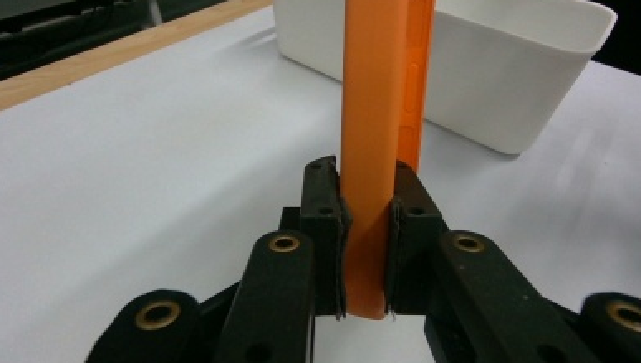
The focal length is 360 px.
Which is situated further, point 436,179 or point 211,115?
point 211,115

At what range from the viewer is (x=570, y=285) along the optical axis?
21.4cm

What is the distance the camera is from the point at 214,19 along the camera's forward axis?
48.7cm

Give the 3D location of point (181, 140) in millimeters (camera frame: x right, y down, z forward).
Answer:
(-112, -34, 290)

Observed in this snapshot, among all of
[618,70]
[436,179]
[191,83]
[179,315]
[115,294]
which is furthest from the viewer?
[618,70]

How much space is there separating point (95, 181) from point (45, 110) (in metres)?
0.12

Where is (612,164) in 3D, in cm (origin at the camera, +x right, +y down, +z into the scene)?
(23.6, -1.3, 28.8)

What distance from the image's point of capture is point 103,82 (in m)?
0.35

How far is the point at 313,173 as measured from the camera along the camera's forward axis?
0.10 metres

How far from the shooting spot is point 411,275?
8.2 centimetres

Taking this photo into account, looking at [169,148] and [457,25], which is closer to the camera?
[457,25]

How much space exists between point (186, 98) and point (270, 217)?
16.2cm

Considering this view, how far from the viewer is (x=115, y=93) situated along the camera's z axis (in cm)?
33.4

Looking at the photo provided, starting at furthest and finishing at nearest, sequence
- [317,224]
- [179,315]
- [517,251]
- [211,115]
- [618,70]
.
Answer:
[618,70], [211,115], [517,251], [317,224], [179,315]

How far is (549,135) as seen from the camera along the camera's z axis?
0.31 m

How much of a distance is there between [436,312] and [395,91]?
48mm

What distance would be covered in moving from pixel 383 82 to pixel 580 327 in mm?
56

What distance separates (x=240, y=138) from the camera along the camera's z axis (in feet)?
0.97

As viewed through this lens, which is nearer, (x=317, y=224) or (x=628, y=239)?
(x=317, y=224)

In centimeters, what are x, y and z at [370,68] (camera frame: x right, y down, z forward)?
(1.0, -2.4, 7.5)

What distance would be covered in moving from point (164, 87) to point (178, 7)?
1.98 m

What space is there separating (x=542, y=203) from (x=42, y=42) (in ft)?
6.93

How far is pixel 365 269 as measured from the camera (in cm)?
8.9
